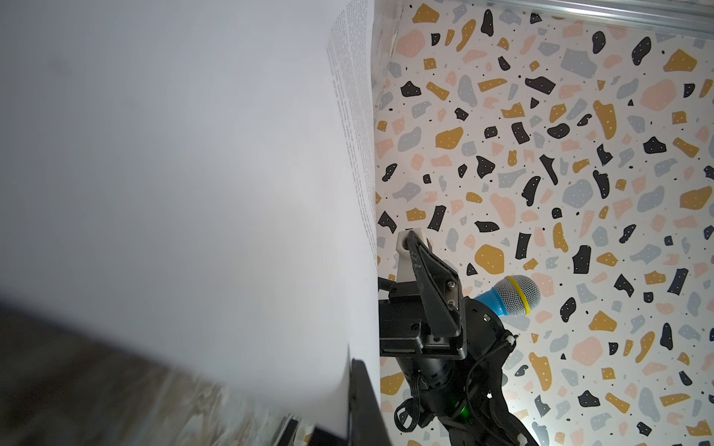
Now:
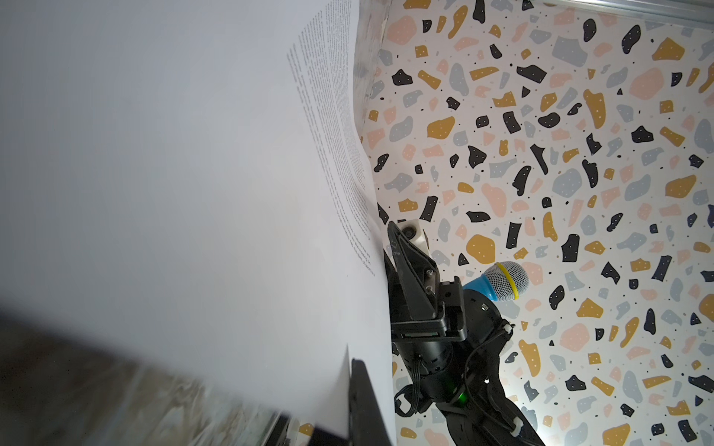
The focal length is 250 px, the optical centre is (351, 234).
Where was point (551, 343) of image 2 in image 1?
[563, 357]
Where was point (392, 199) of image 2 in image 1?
[400, 208]
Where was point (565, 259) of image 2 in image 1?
[576, 270]
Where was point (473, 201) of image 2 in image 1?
[481, 211]
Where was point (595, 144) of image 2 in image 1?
[605, 155]
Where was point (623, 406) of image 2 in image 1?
[639, 424]
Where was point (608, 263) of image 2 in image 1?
[621, 275]
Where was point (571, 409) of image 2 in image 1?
[584, 426]
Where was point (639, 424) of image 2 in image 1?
[657, 444]
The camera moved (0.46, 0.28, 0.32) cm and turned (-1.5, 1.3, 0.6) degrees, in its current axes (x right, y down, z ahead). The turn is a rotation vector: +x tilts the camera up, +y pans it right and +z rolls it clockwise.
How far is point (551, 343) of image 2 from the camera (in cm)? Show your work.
In image 1: (563, 357)
Lens distortion: small, but non-square pixels can throw off triangulation
Depth by eye ≈ 53.5 cm
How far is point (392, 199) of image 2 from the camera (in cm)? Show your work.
In image 1: (400, 208)
Lens distortion: small
Corrected for the turn = (400, 208) rotated by (1.5, -1.3, -0.6) degrees = (394, 201)
Parallax in x = 394 - 392 = 2 px, too small to triangulate
Depth by eye ≈ 52.9 cm
